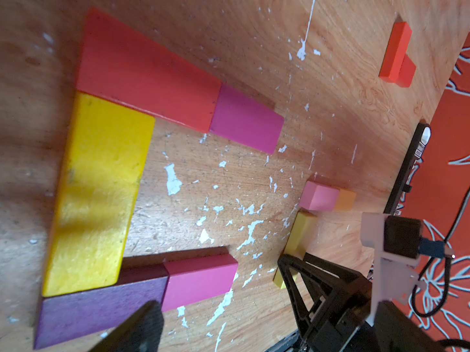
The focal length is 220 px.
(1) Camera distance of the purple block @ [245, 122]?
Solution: 0.144m
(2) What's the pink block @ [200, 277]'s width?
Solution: 0.031m
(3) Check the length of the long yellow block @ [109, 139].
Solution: 0.088m
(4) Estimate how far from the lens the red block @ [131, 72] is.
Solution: 0.095m
